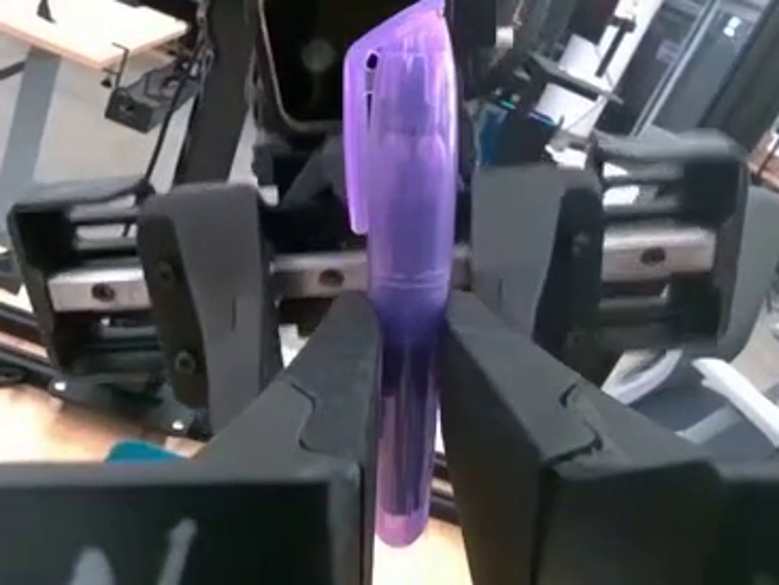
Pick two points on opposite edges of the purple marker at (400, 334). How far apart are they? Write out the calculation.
True span ≈ 8.2 cm
Opposite edges: (400, 13), (400, 545)
Span in pixels = 545 - 13 = 532 px
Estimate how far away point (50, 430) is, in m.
0.57
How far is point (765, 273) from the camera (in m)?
1.75
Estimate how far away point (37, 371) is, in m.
0.61
